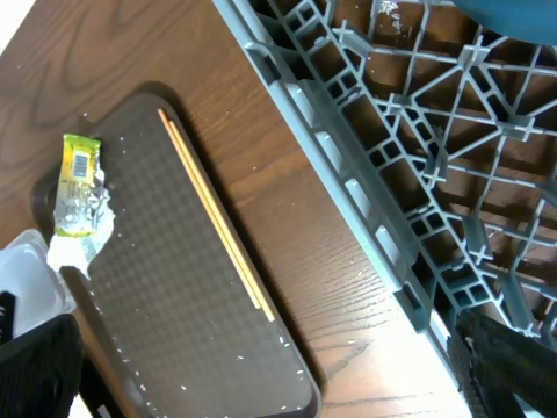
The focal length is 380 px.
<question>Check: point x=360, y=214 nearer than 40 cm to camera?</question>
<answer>Yes</answer>
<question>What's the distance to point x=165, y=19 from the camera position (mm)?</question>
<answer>Roughly 379 mm.</answer>
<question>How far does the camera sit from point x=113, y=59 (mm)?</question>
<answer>417 mm or so.</answer>
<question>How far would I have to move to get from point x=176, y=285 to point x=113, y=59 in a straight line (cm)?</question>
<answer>About 27 cm, straight-line.</answer>
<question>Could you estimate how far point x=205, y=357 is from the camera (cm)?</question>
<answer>Somewhere near 46 cm.</answer>
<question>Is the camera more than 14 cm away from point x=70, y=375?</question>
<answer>No</answer>
